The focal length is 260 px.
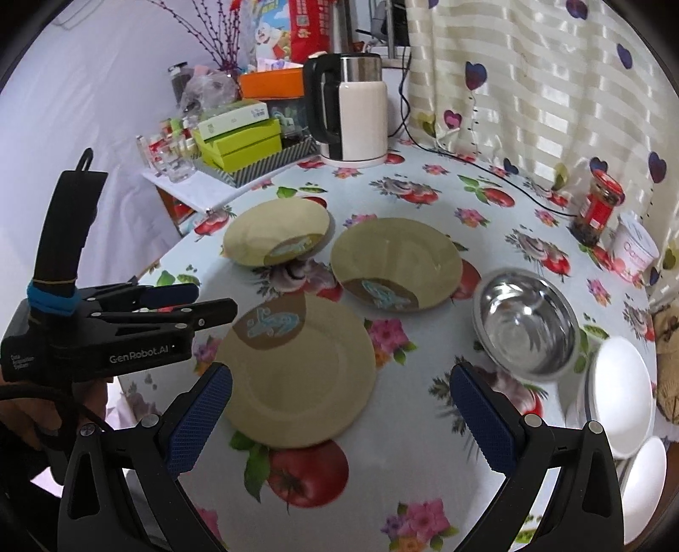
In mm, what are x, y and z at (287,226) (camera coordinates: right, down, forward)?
(-72, -86, 351)

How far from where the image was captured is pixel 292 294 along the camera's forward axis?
0.874ft

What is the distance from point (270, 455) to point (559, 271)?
412 mm

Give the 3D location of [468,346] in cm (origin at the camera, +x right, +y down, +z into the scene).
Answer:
(12.5, 5.5, 22.5)

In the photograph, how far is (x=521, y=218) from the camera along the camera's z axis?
13.95 inches

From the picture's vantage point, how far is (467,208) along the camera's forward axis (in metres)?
0.370

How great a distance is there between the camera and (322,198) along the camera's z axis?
405 millimetres

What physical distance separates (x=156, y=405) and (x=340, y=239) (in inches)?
11.13

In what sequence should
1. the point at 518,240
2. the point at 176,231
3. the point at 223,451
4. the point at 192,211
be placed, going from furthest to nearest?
the point at 176,231 > the point at 192,211 > the point at 518,240 > the point at 223,451

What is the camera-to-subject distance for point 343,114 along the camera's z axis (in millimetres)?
394

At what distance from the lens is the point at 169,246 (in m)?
1.015

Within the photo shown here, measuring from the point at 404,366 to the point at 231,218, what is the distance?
34.9 cm

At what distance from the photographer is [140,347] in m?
0.100

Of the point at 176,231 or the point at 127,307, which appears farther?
the point at 176,231

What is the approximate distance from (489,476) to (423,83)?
63.1 centimetres

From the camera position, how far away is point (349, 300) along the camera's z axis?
0.272 m

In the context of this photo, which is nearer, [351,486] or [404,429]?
[351,486]
